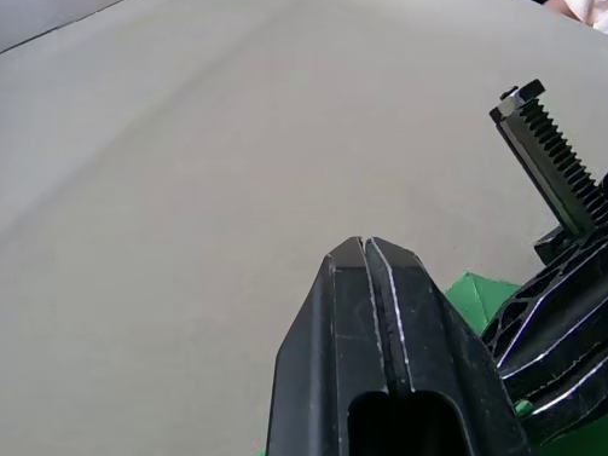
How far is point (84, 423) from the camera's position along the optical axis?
11.1 centimetres

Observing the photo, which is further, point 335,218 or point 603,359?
point 335,218

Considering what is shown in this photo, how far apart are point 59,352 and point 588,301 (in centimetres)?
13.0

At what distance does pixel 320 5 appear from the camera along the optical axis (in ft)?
1.20

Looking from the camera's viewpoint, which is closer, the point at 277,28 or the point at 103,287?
the point at 103,287

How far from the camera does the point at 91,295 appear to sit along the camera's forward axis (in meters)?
0.14

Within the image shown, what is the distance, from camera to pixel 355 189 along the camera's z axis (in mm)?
204

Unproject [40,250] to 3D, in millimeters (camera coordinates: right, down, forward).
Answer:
(-78, 7, 144)

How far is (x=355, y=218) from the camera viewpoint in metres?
0.19

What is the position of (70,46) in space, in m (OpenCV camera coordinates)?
(-0.113, -0.088, 0.234)

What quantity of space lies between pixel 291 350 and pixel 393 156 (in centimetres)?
17.9

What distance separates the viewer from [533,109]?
0.14m

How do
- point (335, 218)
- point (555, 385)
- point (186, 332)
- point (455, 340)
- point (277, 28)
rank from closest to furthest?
point (455, 340) < point (555, 385) < point (186, 332) < point (335, 218) < point (277, 28)

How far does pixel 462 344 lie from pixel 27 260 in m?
0.13

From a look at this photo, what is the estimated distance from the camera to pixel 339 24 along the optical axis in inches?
13.69

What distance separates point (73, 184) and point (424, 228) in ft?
0.44

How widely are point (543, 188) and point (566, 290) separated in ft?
0.14

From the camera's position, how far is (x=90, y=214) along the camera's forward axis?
15.9cm

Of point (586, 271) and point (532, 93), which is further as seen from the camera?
point (532, 93)

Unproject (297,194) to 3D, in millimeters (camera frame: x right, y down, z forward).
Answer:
(-2, -14, 192)

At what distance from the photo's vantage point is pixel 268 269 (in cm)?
15.8

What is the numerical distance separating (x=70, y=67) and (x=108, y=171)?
0.256 feet

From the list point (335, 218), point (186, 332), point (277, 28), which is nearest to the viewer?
point (186, 332)
